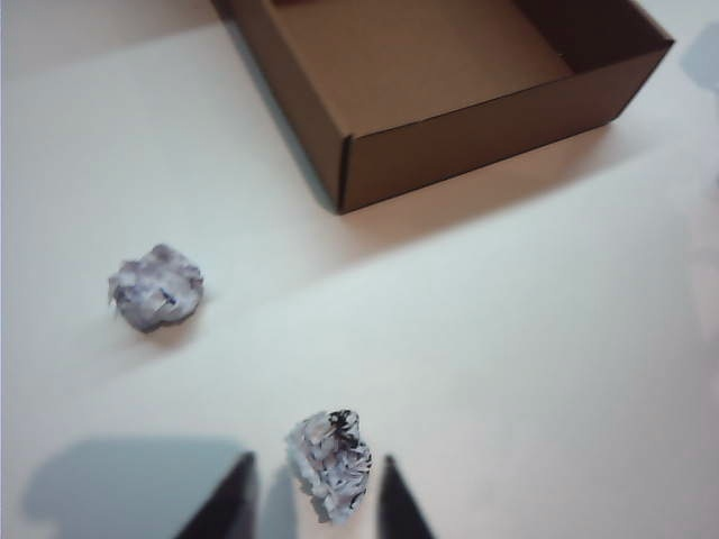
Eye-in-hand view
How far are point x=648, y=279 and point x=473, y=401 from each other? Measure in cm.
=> 12.9 cm
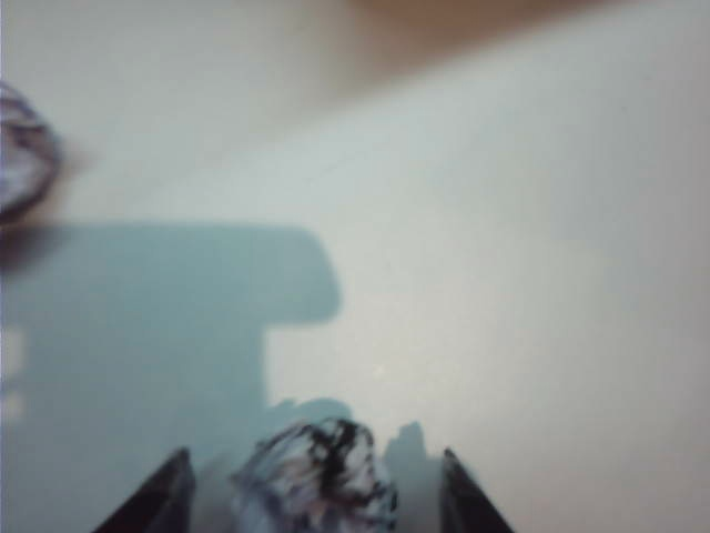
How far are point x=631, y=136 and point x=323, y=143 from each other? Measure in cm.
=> 8.4 cm
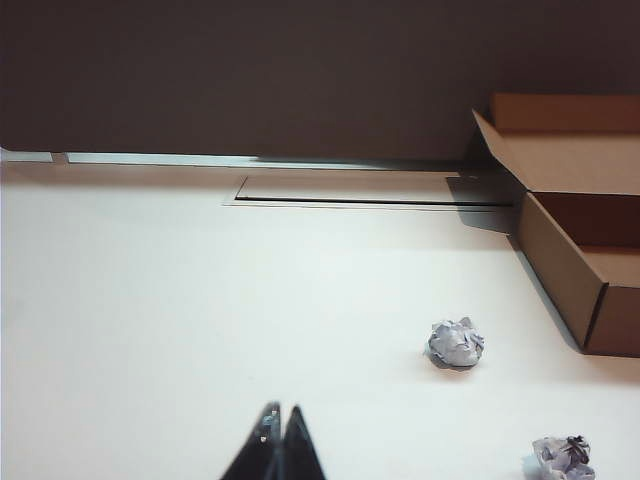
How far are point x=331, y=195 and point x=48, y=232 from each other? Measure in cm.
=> 35.2 cm
